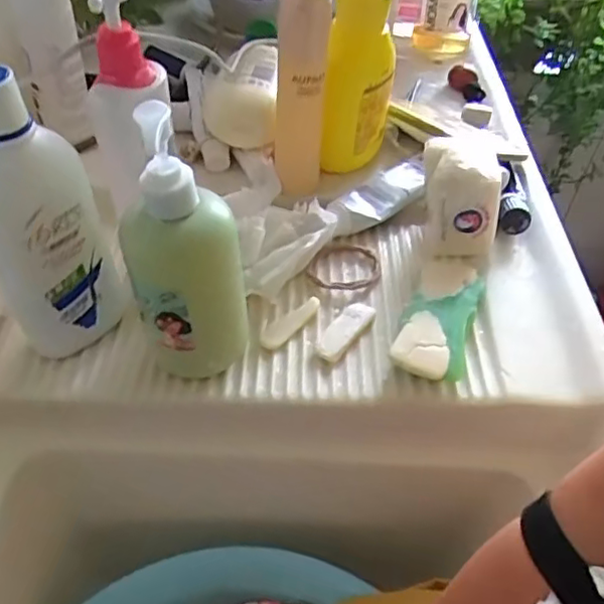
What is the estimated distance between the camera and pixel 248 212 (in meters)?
0.530

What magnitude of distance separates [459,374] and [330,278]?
0.132 meters

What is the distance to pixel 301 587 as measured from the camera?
0.480 m

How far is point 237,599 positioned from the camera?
487mm

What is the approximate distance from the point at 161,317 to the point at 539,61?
3.554 feet

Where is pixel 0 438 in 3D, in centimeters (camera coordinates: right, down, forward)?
(-21.6, 9.8, 44.6)

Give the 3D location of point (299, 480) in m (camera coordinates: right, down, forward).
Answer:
(-0.002, 0.136, 0.474)

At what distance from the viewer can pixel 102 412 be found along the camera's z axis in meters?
0.437

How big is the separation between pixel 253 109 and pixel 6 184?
23.6cm

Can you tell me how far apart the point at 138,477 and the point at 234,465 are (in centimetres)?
7.4

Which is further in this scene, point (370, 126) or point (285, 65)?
point (370, 126)

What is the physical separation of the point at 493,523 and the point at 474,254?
215 mm

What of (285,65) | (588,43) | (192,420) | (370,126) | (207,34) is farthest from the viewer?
(588,43)

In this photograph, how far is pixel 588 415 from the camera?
42.3 cm

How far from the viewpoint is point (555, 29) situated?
1.055 meters

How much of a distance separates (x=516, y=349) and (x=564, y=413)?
0.176 feet

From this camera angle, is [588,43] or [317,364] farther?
[588,43]

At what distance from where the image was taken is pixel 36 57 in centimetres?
53.4

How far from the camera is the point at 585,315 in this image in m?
0.475

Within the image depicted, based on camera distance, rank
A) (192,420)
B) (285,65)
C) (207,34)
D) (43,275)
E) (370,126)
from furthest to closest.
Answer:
1. (207,34)
2. (370,126)
3. (285,65)
4. (192,420)
5. (43,275)

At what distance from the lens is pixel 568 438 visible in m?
0.434

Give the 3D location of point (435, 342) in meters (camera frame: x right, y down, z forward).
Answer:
(0.093, 0.028, 0.435)

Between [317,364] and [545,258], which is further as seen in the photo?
[545,258]
